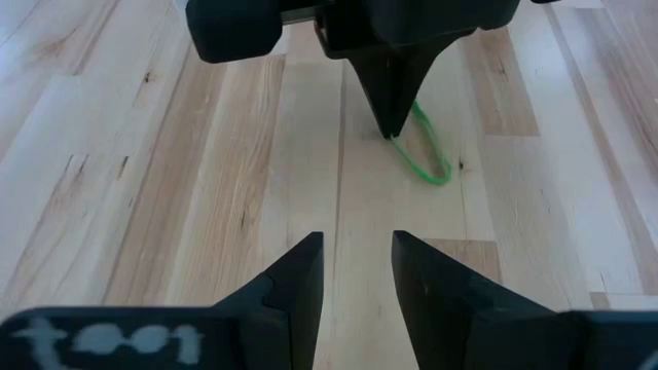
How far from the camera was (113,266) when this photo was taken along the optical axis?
0.595ft

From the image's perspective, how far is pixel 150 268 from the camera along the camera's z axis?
0.592ft

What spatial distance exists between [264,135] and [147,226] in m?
0.090

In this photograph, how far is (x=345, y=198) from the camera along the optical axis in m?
0.199

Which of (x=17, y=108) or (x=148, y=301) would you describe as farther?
(x=17, y=108)

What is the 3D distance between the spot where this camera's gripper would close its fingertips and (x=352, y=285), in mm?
73

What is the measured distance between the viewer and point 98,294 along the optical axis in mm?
174

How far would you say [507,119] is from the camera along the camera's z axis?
0.226m

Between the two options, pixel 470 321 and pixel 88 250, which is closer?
pixel 470 321

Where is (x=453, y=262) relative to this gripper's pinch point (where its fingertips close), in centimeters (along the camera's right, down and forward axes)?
(2.0, -0.1, -2.9)

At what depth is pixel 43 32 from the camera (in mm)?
274

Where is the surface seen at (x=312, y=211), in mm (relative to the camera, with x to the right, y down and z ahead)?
(-11, 13, 196)

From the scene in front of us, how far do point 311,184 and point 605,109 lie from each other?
211 mm

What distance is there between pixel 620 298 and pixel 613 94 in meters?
0.150

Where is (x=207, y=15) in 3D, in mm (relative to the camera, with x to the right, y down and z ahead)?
(-51, -72, 137)

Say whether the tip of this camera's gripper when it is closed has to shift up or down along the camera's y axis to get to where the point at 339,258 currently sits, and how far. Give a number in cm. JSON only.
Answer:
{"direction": "down", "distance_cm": 1.9}

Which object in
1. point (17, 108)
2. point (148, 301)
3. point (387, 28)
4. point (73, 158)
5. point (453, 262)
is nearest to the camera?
point (453, 262)

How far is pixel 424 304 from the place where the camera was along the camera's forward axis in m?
0.080

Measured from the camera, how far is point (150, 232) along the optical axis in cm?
19.0

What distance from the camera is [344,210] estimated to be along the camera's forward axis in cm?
19.6

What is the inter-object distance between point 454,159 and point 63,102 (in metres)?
0.277

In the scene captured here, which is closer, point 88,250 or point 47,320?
point 47,320

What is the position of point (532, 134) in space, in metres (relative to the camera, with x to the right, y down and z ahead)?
(0.134, -0.036, 0.220)

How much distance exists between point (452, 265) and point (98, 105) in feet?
0.860

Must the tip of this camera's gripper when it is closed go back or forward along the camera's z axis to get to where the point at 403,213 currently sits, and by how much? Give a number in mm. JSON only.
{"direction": "forward", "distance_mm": 85}

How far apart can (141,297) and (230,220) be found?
0.060 m

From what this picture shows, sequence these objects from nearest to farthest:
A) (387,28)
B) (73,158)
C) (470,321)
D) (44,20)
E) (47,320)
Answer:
1. (47,320)
2. (470,321)
3. (387,28)
4. (73,158)
5. (44,20)
